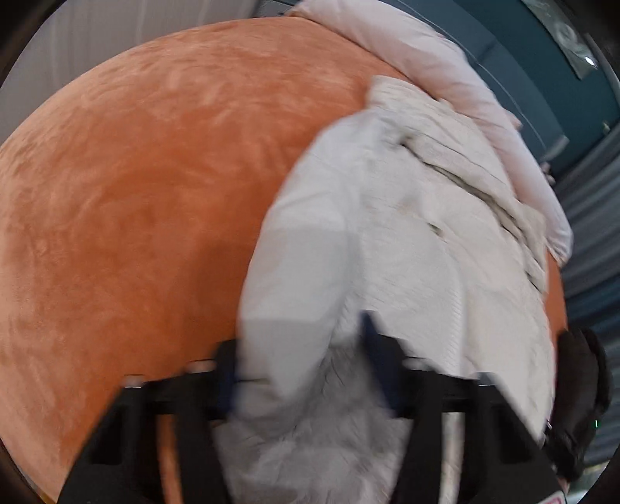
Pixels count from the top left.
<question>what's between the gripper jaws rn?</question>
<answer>Pale, whitish fabric</answer>
<question>Checking: how far is the cream padded jacket near column 407, row 240 from my camera right now? Reply in plain English.</question>
<answer>163 millimeters.</answer>
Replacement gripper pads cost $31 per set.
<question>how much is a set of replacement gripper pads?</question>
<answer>$31 per set</answer>
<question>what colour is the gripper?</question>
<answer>Black</answer>
<question>Is pixel column 405, row 191 further away from the camera than the spot near column 457, row 81?</question>
<answer>No</answer>
<question>In this photo, does the orange bedspread near column 128, row 202 lie less than 50 millimeters from the point the shot was taken from?</question>
<answer>No</answer>
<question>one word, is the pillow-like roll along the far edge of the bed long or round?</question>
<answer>Long</answer>
